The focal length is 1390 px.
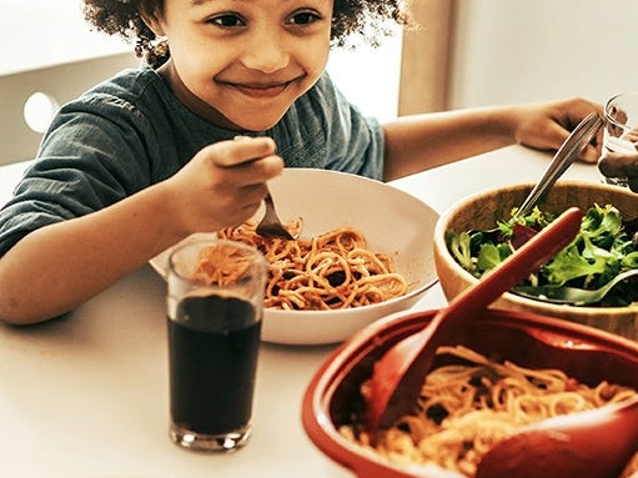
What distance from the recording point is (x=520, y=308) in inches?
53.0

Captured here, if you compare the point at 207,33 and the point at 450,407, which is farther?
the point at 207,33

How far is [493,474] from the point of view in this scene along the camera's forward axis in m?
1.11

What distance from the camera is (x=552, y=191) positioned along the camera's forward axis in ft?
5.45

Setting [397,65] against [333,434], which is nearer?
[333,434]

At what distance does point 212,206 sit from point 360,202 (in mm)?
370

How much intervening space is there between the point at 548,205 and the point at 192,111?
1.70 ft

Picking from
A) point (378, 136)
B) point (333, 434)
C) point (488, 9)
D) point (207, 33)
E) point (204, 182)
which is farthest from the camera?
point (488, 9)

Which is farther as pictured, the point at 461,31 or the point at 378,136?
the point at 461,31

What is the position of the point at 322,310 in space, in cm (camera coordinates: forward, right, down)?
(150, 0, 8)

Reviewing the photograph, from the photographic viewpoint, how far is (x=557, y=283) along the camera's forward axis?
1447 millimetres

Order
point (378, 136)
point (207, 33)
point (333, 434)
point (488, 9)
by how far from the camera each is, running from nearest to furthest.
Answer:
point (333, 434), point (207, 33), point (378, 136), point (488, 9)

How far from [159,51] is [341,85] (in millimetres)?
1993

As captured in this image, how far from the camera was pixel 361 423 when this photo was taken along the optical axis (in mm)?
1230

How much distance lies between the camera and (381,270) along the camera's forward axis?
167 cm

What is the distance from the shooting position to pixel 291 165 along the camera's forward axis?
6.69 ft

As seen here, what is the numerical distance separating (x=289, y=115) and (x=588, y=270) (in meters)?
0.69

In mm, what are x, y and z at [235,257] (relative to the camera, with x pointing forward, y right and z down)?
(1356, -80, 18)

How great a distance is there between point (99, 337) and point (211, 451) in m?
0.26

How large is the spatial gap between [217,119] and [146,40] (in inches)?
8.8

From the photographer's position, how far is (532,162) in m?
2.07

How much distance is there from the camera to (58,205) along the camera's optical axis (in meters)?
1.63

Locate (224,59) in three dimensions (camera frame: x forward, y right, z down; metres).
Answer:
(1.75, -0.12, -0.23)
